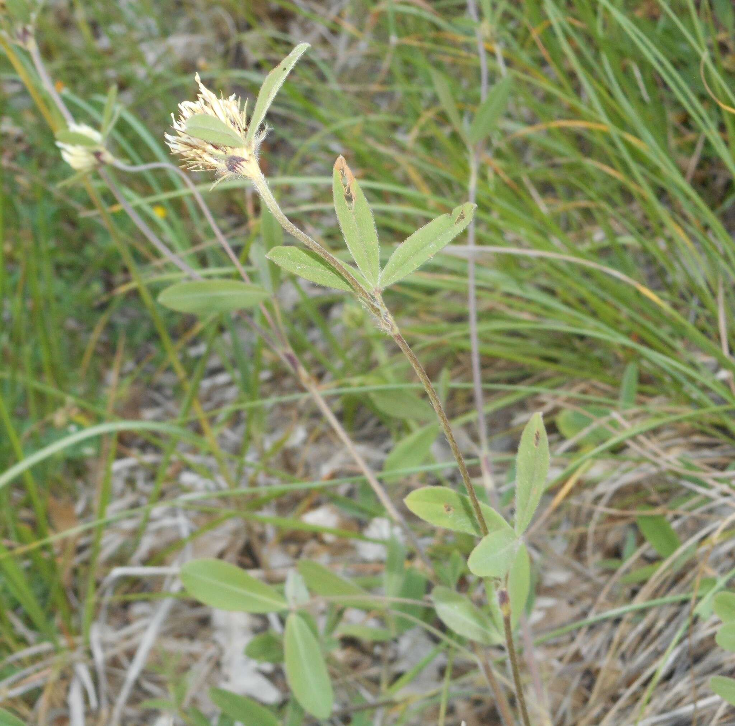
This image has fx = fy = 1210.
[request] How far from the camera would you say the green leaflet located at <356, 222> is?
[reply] Around 25.5 cm
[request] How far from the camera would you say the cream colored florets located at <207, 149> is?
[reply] Around 25.0 cm
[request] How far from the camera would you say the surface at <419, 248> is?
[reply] Around 26.0 cm
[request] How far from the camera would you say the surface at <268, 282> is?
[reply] Around 36.8 cm
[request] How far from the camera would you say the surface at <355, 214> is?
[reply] Around 25.7 cm
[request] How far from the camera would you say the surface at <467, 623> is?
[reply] Around 32.2 cm
